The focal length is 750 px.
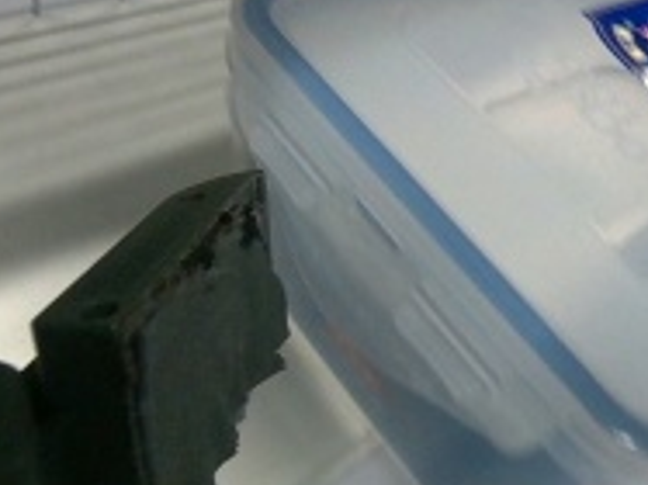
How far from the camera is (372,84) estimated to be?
137 mm

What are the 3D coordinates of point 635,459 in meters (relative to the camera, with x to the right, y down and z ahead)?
(0.043, 0.030, 0.100)

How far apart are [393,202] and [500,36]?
0.180 ft

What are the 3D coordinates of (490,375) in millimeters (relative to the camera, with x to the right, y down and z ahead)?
(27, 21, 119)

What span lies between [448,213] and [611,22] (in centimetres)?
7.9

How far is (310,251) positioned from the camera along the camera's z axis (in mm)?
149

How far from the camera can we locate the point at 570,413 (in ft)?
0.347

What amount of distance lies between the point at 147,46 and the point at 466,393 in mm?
158

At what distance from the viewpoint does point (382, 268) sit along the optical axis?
131 millimetres

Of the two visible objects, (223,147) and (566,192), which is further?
(223,147)

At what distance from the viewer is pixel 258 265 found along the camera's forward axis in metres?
0.096

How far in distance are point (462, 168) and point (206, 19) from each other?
0.487ft

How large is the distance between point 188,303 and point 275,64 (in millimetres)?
70

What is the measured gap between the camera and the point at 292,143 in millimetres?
140

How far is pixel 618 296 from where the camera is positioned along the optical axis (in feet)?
0.380

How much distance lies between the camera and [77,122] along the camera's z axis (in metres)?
0.212

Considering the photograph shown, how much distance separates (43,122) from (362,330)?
112 mm

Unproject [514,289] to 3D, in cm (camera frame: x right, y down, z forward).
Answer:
(2.9, 0.7, 11.4)

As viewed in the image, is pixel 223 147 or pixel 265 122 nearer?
pixel 265 122

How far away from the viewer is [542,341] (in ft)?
0.357

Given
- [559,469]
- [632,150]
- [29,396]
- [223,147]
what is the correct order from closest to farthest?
1. [29,396]
2. [559,469]
3. [632,150]
4. [223,147]

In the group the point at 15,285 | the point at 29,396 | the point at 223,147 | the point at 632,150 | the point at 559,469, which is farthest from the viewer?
the point at 223,147

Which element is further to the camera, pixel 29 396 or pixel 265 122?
pixel 265 122
